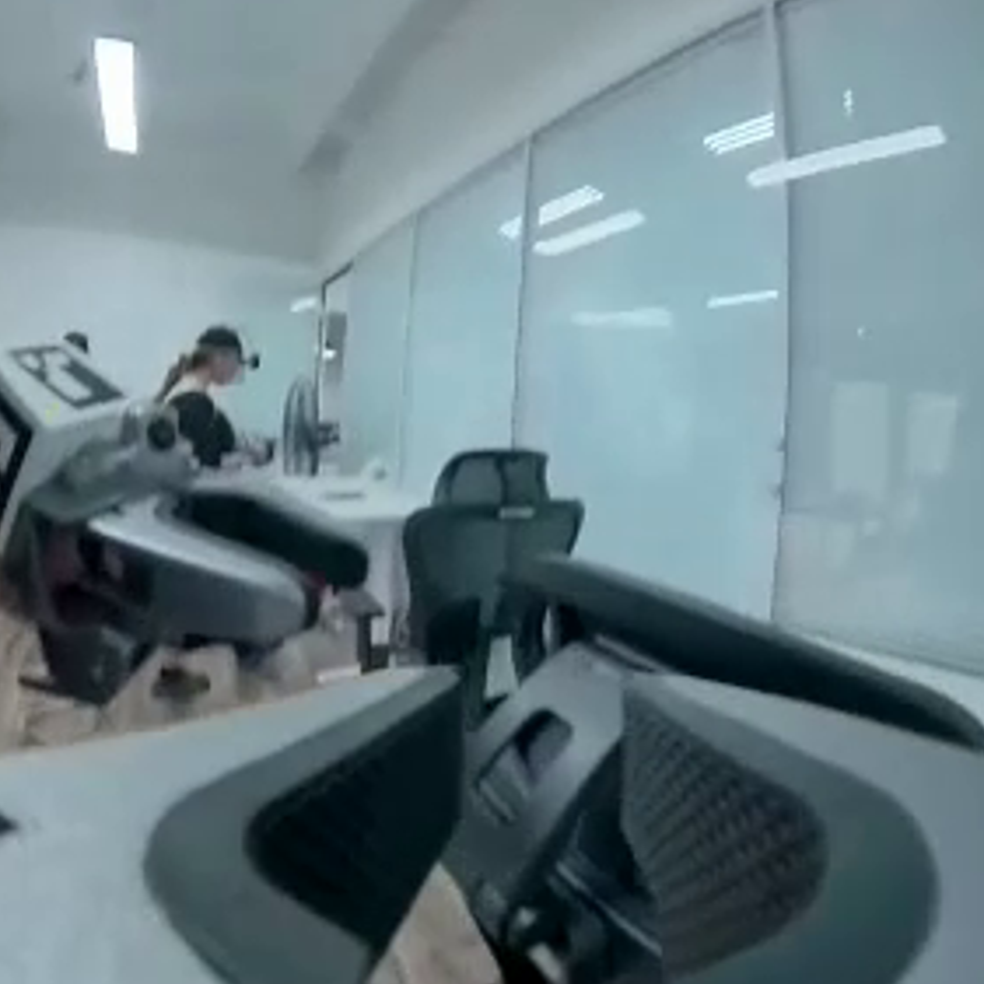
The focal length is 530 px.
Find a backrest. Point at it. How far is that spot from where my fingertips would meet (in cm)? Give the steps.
Where the fingertips would meet: pixel (540, 668), depth ≈ 10.7 cm
Backrest: pixel (481, 477), depth ≈ 133.0 cm
Forward = object depth − fingertip depth = 133.0 − 10.7 = 122.3 cm
Right of the fingertips ≈ -22.7 cm
Down from the fingertips ≈ 9.6 cm
Straight-line distance = √(forward² + right² + down²) = √(122.3² + (-22.7)² + 9.6²) = 124.8 cm
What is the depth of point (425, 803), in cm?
8.9
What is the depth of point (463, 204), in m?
2.493
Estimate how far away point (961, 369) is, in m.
0.934
